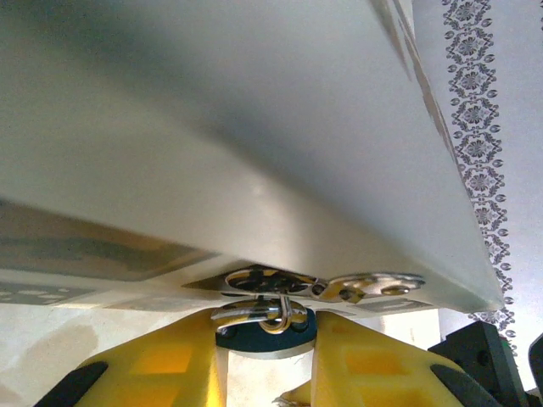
- How far does the camera sit from point column 299, row 384?
- Roughly 23.3 centimetres.
- camera distance: point column 113, row 314 less than point column 523, row 23? (Y/N)
- Y
- depth of point column 39, row 380
- It's roughly 11.2 centimetres from the lens.
- the depth at point column 407, row 330?
- Roughly 43.6 centimetres from the viewpoint.
- Camera distance of point column 492, row 22?
- About 55.3 centimetres.
- Determine whether point column 516, row 80 is located at a distance greater than 80 centimetres from the camera. (Y/N)
- N
